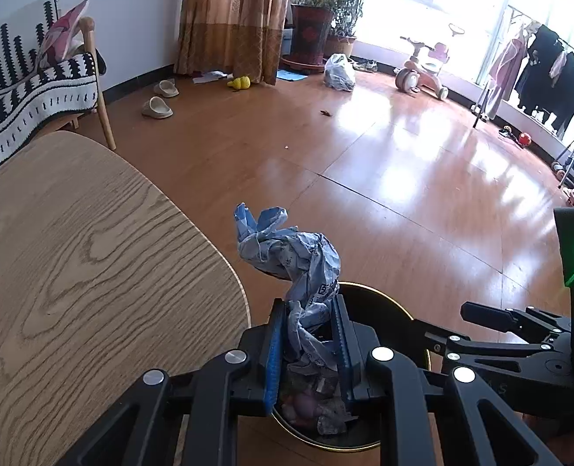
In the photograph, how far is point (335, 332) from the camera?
0.093 metres

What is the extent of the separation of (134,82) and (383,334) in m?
2.105

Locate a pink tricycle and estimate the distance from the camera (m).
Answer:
[422,69], 1.881 m

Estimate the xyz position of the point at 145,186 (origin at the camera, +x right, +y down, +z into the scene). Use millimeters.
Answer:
(-129, -42, 218)

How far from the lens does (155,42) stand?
1418 millimetres

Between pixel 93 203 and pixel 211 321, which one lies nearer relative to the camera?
pixel 211 321

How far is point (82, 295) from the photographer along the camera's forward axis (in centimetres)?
14.3

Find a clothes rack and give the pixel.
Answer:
[553,73]

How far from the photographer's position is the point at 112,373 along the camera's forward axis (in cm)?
11.5

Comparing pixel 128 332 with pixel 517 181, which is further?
pixel 517 181

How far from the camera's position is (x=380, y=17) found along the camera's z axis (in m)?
1.999

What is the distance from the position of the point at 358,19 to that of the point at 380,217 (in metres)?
2.296

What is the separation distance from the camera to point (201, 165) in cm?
95.9

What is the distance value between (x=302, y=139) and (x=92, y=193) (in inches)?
40.86

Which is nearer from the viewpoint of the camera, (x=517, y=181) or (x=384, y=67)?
(x=517, y=181)

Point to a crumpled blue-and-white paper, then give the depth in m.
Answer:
[292,252], 0.120 m

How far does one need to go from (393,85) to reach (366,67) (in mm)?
398

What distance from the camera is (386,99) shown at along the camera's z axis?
5.666ft

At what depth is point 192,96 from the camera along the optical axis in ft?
4.654

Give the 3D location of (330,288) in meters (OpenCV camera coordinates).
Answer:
(0.019, 0.025, 0.117)

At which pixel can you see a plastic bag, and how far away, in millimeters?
(338, 73), 1653 millimeters
